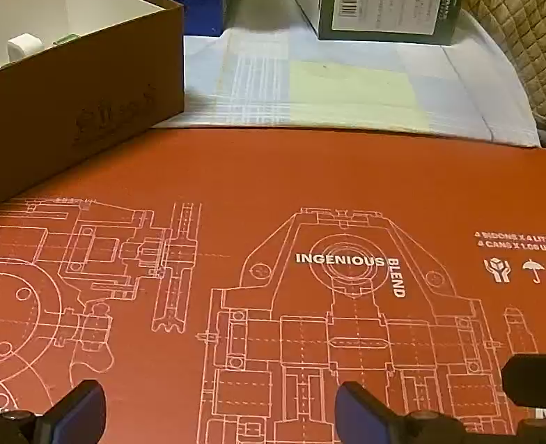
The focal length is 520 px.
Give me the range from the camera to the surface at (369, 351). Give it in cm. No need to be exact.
33 centimeters
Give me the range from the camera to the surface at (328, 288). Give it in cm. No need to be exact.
37 centimeters
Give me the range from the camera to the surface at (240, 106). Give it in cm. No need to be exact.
53 centimeters
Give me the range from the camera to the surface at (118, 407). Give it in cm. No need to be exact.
29 centimeters
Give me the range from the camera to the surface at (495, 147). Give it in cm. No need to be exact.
53 centimeters
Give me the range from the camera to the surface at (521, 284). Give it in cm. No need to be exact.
38 centimeters
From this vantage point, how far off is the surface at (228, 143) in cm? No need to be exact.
49 centimeters
